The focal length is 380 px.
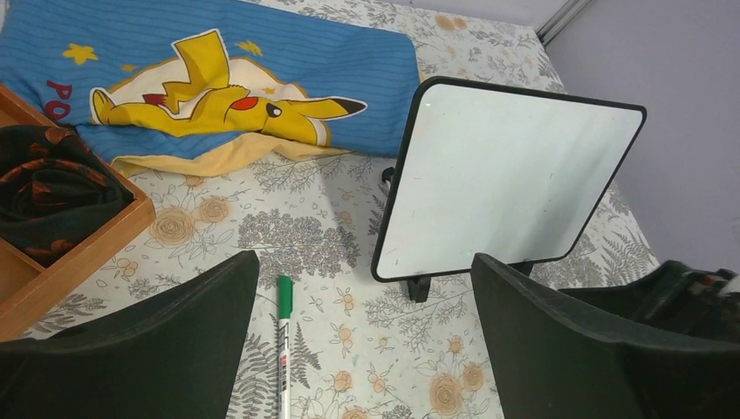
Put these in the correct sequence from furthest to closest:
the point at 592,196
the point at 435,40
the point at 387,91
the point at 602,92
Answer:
1. the point at 602,92
2. the point at 435,40
3. the point at 387,91
4. the point at 592,196

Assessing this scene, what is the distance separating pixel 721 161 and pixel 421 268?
572mm

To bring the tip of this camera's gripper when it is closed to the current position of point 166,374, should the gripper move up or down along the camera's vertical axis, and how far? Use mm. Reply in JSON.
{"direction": "down", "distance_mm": 17}

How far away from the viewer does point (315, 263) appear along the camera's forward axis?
1.307 feet

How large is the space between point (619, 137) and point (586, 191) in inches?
2.70

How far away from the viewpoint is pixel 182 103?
39.5cm

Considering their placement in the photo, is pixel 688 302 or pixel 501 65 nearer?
pixel 688 302

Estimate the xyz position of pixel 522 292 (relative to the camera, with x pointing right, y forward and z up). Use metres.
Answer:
(0.041, 0.102, -0.022)

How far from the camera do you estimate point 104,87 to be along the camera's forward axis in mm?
358

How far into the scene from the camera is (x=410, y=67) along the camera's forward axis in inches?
20.55

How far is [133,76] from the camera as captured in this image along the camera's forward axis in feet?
1.250

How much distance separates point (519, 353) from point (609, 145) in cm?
39.4

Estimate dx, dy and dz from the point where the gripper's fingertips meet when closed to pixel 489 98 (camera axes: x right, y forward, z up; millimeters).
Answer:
(102, 168, 117)

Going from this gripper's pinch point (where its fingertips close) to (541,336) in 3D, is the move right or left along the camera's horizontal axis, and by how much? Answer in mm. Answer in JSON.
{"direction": "right", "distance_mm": 43}

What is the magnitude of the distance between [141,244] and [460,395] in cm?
35.4

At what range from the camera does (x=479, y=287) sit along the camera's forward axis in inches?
5.57

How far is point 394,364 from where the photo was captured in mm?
388

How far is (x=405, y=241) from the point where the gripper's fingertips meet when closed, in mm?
226

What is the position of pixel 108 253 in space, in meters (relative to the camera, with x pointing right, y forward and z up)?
(-0.224, 0.317, -0.034)

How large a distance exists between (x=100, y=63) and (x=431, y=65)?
451 millimetres

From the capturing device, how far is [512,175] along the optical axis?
379mm

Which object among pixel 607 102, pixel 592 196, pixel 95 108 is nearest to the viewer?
pixel 95 108

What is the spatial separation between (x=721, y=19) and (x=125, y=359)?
0.856m

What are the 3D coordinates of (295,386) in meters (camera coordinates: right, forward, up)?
(-0.070, 0.343, -0.159)

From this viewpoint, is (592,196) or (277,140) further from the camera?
(592,196)

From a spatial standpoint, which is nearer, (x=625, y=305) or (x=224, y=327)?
(x=224, y=327)

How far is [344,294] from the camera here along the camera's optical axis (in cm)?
39.6
